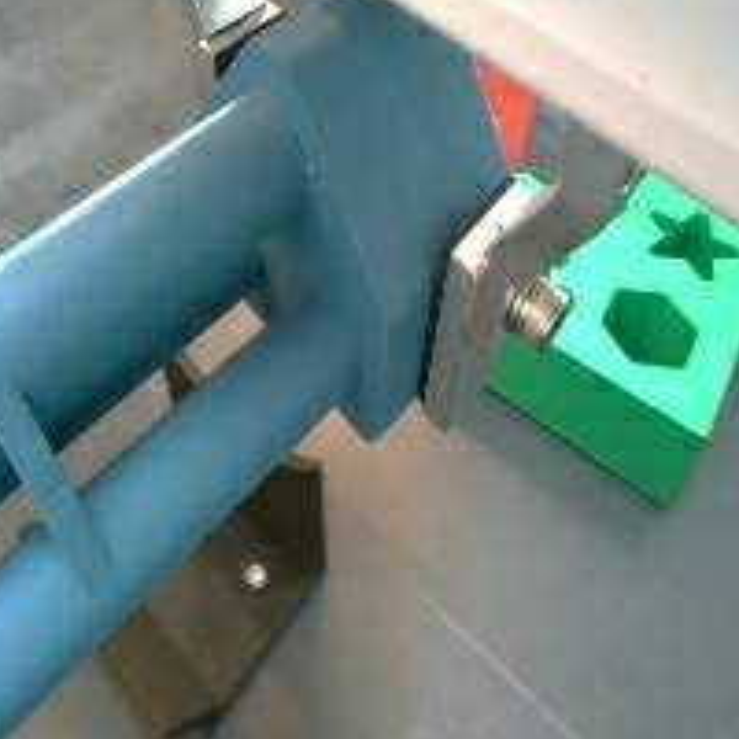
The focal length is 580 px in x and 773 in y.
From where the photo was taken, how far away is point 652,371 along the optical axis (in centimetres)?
32.8

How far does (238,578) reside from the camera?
30.1 centimetres

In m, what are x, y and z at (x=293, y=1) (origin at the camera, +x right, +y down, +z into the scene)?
(-0.078, -0.283, 0.591)

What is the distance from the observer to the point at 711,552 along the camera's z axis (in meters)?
0.33

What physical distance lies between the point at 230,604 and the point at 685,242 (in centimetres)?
34.7

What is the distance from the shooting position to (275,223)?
0.12 metres

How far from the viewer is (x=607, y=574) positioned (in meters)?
0.32

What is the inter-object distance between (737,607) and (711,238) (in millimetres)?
181

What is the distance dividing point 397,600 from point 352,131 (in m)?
0.23

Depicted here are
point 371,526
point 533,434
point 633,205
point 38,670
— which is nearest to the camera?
point 38,670

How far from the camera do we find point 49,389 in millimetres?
95

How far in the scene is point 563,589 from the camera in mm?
313

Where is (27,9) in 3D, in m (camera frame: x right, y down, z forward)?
(-0.274, -0.218, 0.442)

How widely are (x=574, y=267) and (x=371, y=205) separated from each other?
0.939 feet

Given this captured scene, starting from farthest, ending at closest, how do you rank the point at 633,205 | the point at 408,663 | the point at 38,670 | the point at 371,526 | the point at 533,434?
the point at 633,205 → the point at 533,434 → the point at 371,526 → the point at 408,663 → the point at 38,670

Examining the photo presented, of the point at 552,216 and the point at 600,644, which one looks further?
the point at 600,644

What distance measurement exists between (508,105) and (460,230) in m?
0.32

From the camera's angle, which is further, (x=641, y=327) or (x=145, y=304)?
(x=641, y=327)

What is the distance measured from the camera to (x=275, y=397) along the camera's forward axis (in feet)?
0.39

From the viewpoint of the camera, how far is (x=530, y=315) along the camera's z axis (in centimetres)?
12.1

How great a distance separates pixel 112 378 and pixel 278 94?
53 millimetres

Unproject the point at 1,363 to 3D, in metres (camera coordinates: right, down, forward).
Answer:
(-0.059, -0.001, 0.088)

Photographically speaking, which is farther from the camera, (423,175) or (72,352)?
(423,175)
